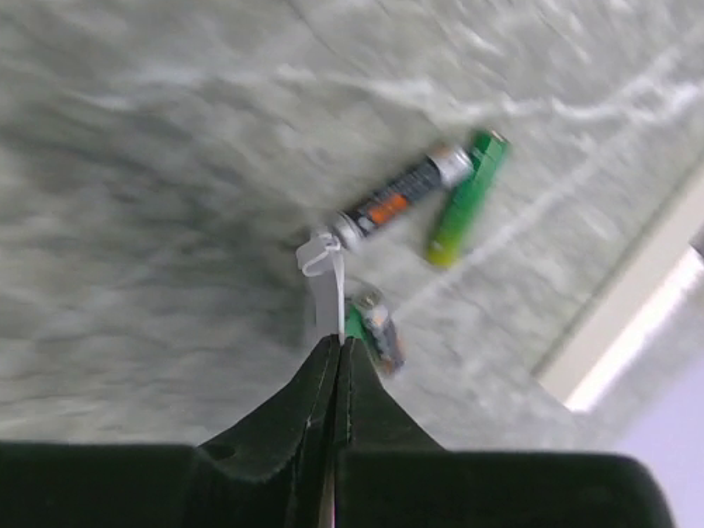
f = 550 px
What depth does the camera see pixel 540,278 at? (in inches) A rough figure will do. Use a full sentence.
From where the picture was taken, pixel 540,278 is about 9 in away.
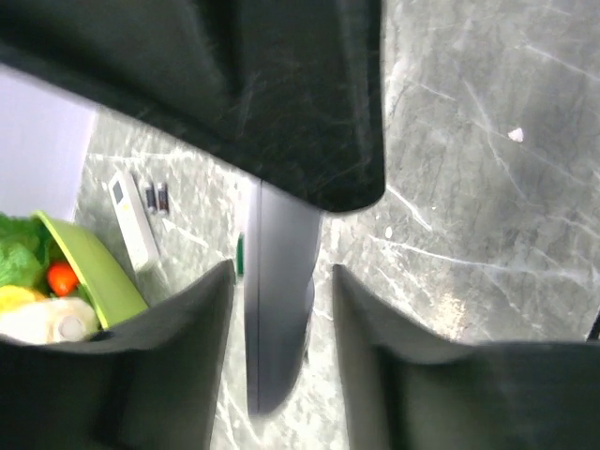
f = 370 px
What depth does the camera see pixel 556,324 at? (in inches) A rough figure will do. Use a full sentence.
From where the picture was taken, pixel 556,324 is about 8 in away.
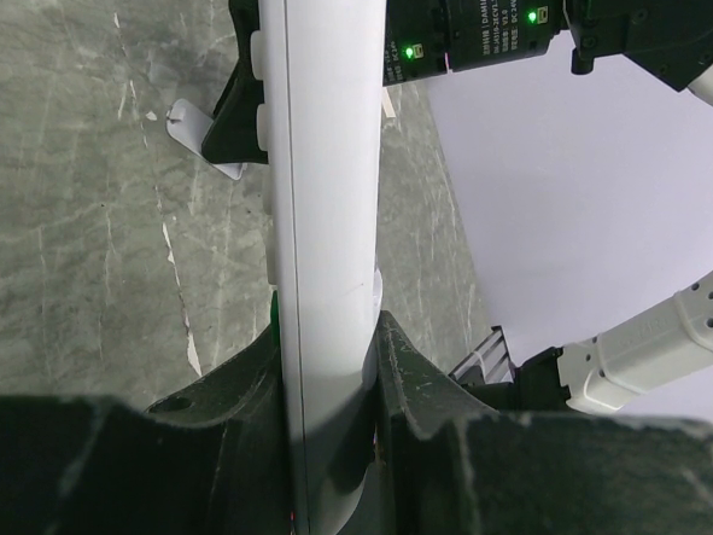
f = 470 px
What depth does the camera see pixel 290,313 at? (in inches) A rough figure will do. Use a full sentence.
From where the picture was taken, pixel 290,313 is about 3 in away.
